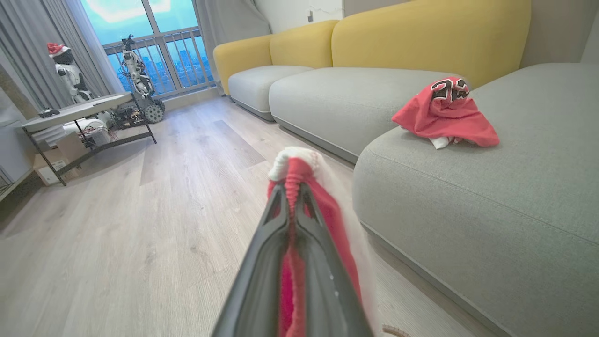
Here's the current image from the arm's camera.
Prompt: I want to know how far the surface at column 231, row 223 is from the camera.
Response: about 94.3 cm

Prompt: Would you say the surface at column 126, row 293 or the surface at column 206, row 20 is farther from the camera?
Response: the surface at column 206, row 20

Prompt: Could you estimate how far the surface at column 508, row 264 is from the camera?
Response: about 34.9 cm

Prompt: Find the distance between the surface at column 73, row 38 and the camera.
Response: about 253.1 cm

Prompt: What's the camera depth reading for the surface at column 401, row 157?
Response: about 52.3 cm

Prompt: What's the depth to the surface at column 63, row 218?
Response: about 120.7 cm

